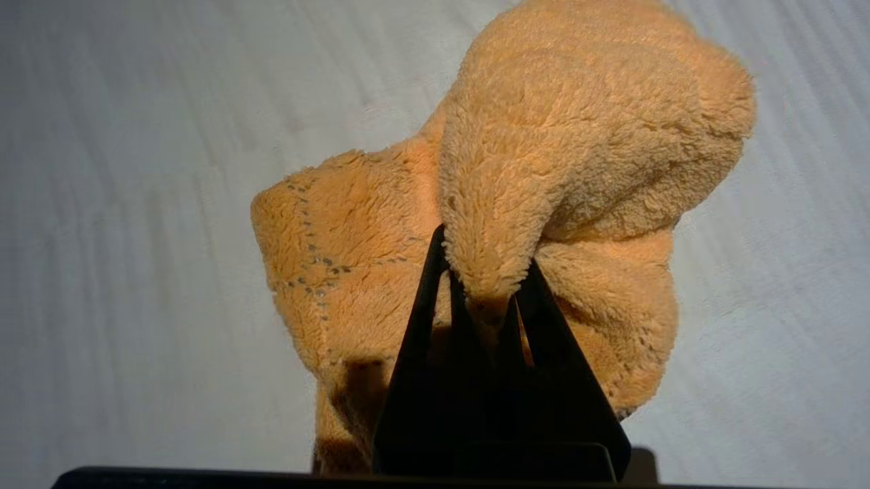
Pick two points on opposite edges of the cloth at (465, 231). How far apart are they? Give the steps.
True size ≈ 13.6 cm
Edges: (265, 274), (725, 177)
Size in the image = √((725 − 265)² + (274 − 177)²) = 470 px
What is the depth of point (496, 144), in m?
0.095
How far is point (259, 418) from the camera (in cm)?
16.1
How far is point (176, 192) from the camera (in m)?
0.184
